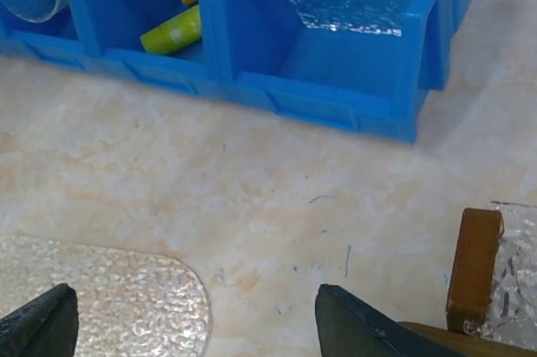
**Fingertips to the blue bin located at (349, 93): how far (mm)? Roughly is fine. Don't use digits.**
two hundred fifty-six millimetres

